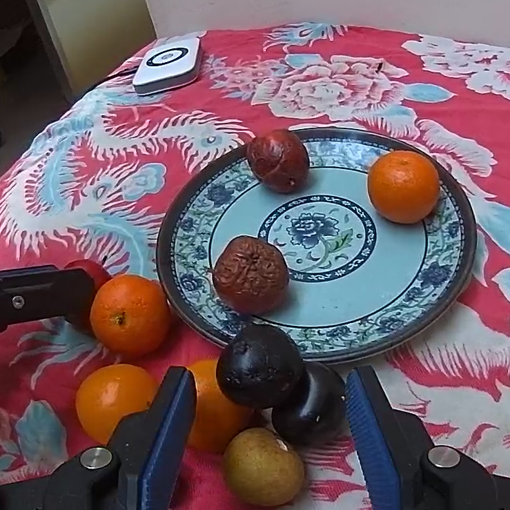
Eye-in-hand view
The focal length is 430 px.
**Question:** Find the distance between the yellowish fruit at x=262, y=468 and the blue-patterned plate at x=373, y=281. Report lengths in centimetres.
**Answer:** Roughly 9.4 centimetres.

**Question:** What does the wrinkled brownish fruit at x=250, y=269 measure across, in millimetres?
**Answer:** Roughly 30 millimetres.

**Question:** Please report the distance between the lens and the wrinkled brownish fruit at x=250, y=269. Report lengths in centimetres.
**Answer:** Roughly 16.2 centimetres.

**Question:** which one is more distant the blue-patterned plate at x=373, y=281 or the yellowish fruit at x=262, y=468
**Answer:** The blue-patterned plate.

